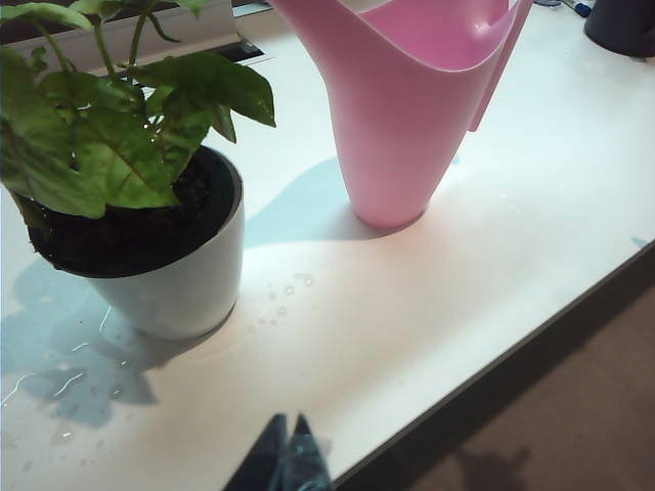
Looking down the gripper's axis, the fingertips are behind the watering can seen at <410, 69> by 26.4 centimetres.
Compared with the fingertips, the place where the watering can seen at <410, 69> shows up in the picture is higher.
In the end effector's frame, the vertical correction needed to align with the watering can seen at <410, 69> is 3.3 centimetres up.
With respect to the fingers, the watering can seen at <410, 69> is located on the right.
